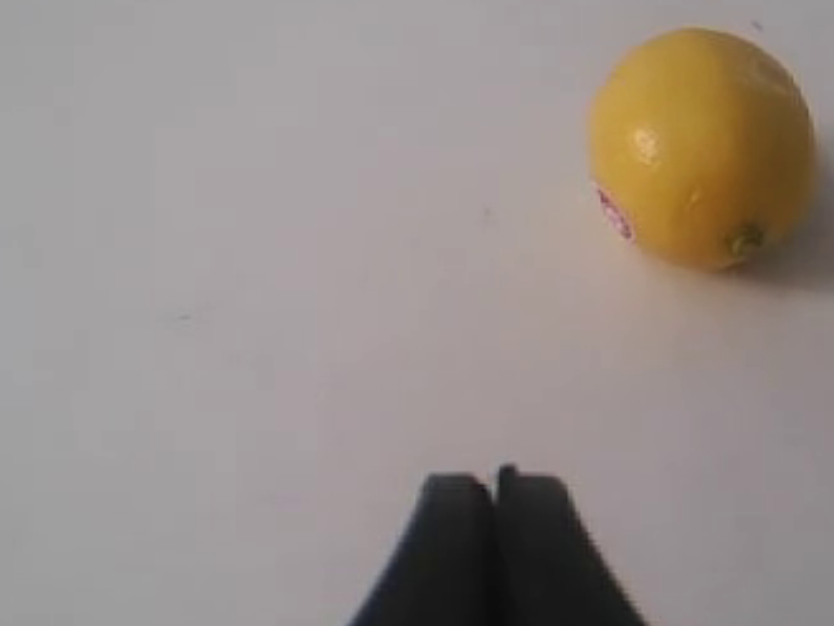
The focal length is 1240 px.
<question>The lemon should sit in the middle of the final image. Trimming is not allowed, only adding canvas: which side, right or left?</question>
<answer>right</answer>
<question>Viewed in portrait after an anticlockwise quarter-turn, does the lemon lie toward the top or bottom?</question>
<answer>top</answer>
